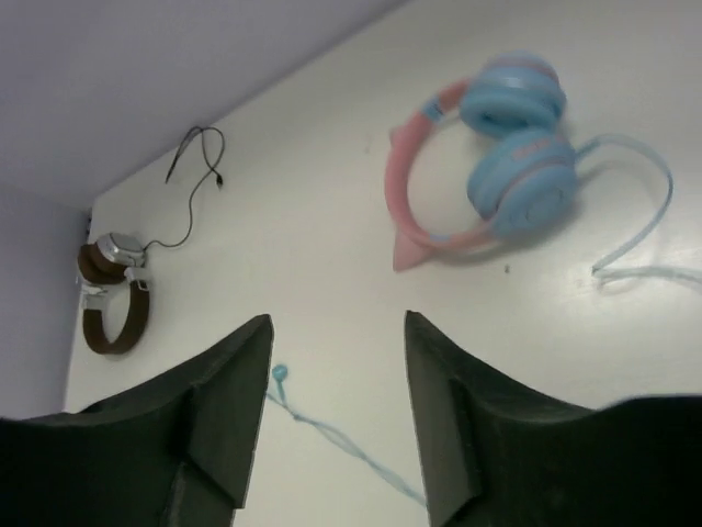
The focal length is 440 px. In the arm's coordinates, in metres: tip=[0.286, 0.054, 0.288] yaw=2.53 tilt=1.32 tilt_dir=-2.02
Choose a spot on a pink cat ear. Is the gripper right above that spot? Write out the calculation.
Pink cat ear: at (410, 253)
Going straight down, the gripper lands at: (527, 392)
Error right in the image ≈ -0.091 m
Error up in the image ≈ 0.146 m
Image right, in the arm's axes = (cos(yaw), sin(yaw)) = (cos(2.53), sin(2.53)) = (-0.819, 0.574)
Image up, in the arm's axes = (-sin(yaw), cos(yaw)) = (-0.574, -0.819)
Move = error right · image right + error up · image up = -0.091 · (-0.819, 0.574) + 0.146 · (-0.574, -0.819) = (-0.009, -0.172) m
New position = tip + move = (0.286, 0.054) + (-0.009, -0.172) = (0.277, -0.118) m
Distance to move = √((-0.009)² + (-0.172)²) = 0.172 m
Lined up (within 0.02 m)? 0.172 ≥ 0.02, so no
